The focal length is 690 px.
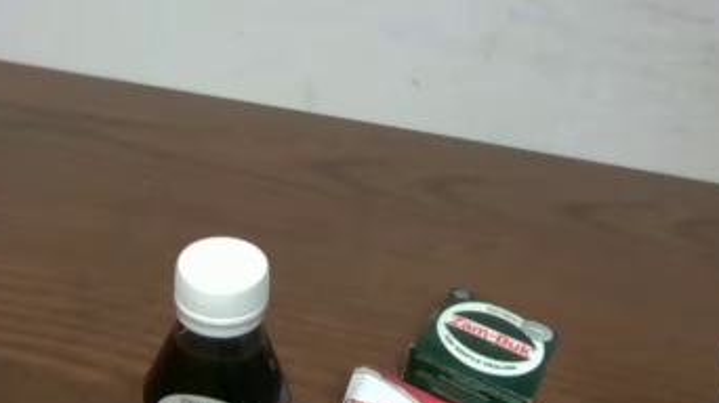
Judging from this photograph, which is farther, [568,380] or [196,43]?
[196,43]

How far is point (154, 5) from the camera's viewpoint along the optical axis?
0.585 m

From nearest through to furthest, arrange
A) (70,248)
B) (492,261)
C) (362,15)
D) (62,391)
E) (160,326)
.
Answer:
(62,391) < (160,326) < (70,248) < (492,261) < (362,15)

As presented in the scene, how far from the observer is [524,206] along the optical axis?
52.5cm

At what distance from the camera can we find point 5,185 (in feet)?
1.463

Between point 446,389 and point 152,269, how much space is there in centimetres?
18.1

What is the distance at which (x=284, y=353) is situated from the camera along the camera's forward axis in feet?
1.142

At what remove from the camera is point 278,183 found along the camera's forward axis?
1.645 ft

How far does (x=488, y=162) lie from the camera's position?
0.584 meters

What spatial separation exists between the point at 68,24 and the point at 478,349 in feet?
1.527

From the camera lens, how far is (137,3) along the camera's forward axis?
0.586m

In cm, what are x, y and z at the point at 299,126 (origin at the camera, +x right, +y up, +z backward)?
(-5.0, 6.3, -59.0)

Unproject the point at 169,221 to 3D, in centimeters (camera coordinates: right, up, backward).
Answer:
(-12.0, -1.3, -43.7)

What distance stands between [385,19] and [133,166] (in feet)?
0.774

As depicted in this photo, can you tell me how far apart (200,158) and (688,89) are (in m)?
0.409

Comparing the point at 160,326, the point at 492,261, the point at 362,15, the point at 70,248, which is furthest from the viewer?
the point at 362,15

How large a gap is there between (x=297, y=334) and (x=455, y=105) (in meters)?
0.309

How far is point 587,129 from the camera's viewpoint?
60.3 cm

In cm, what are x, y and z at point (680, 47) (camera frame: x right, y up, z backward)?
(26.6, 12.8, -56.3)

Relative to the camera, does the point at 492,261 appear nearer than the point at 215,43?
Yes

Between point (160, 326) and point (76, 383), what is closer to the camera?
point (76, 383)

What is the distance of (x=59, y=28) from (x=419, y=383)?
45.9 centimetres

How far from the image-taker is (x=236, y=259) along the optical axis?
0.225 metres
